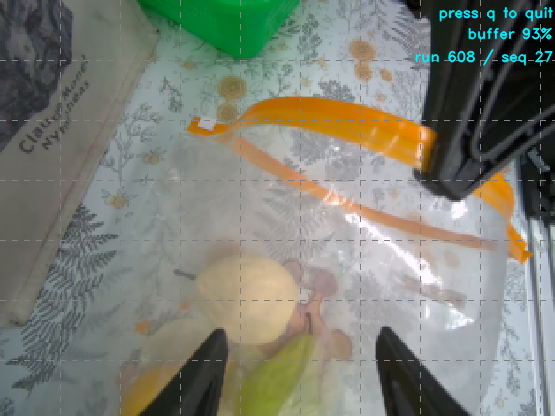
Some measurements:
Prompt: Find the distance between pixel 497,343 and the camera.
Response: 25.2cm

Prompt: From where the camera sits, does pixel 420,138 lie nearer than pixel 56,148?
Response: yes

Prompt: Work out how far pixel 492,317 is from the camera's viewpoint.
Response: 24.8cm

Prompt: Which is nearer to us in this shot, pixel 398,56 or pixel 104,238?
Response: pixel 104,238

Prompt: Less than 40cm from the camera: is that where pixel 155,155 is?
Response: yes

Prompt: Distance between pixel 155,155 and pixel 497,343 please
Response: 45.6cm

